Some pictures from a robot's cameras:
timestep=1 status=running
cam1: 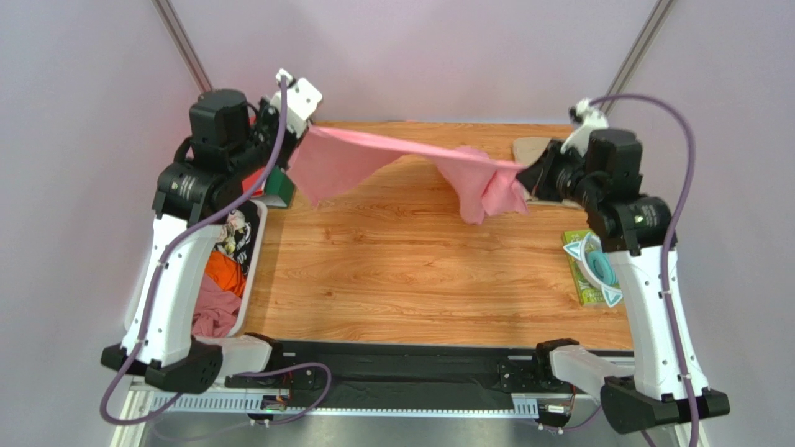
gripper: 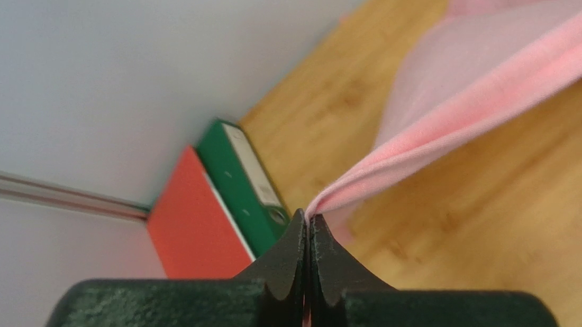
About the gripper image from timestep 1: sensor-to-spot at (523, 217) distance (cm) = 44.6
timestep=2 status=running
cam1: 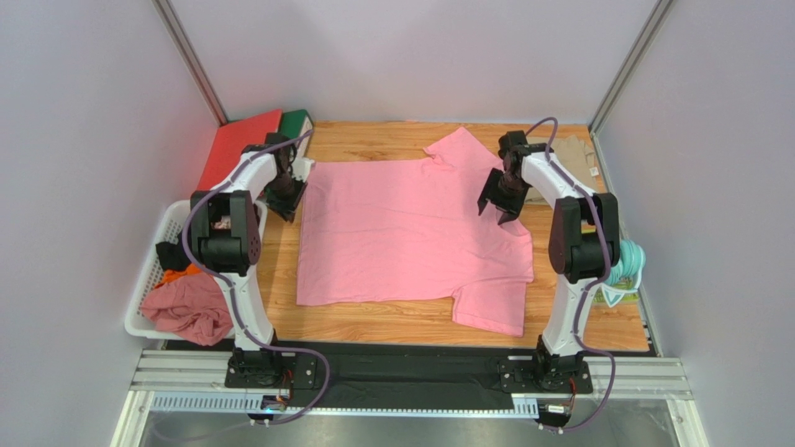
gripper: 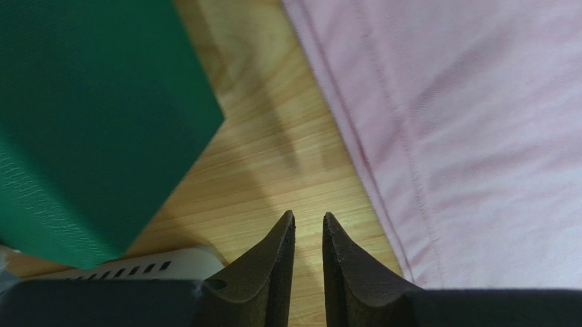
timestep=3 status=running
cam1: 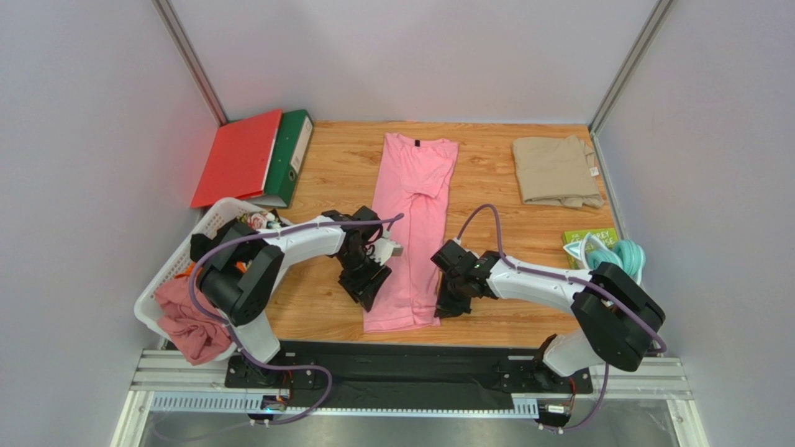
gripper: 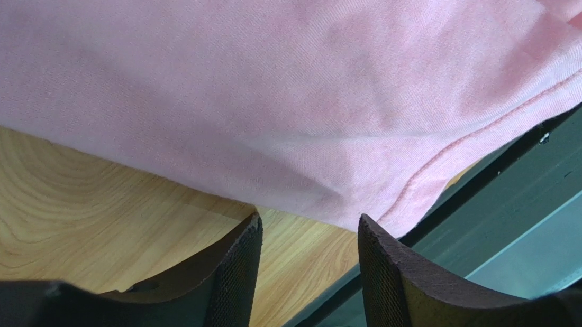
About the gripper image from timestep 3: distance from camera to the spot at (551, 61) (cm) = 12.2
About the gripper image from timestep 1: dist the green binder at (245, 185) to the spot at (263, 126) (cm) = 16.1
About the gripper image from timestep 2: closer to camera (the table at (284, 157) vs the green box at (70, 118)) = green box
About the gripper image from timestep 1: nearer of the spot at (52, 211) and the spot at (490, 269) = spot at (490, 269)
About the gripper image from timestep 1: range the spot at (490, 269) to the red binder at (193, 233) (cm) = 49.7
